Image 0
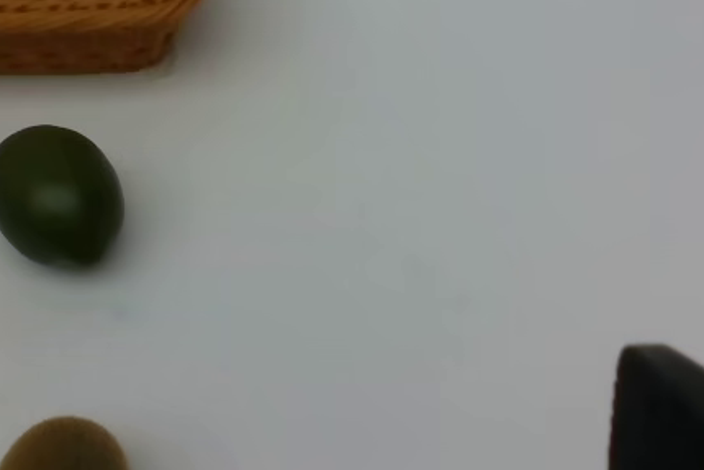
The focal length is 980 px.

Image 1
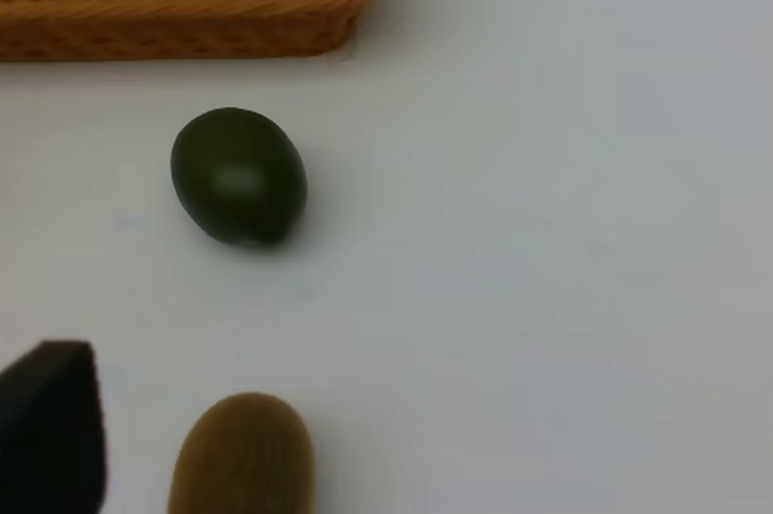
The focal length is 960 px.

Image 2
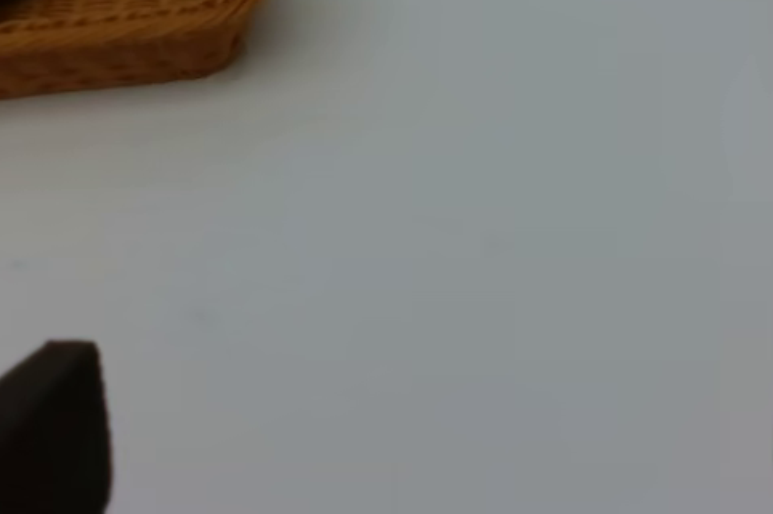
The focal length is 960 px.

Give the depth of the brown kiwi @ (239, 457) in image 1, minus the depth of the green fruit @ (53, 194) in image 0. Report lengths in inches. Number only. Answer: -3.2
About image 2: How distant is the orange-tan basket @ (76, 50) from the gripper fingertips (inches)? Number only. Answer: 16.8
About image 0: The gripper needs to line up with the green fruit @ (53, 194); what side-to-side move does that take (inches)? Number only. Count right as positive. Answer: -3.1
